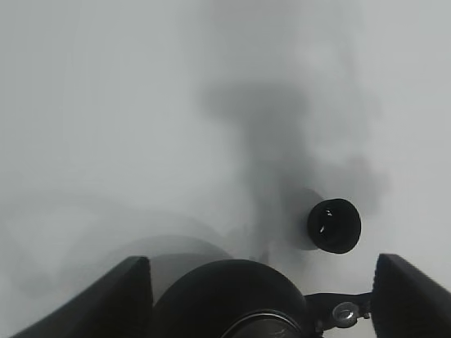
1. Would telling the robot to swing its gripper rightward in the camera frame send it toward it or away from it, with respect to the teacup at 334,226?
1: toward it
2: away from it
1
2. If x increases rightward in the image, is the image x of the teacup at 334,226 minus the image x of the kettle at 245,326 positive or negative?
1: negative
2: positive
2
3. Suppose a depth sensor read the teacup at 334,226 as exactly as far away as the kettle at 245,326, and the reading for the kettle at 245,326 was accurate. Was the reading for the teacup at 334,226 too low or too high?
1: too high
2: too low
2
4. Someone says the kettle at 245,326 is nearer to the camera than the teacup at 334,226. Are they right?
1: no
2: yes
2
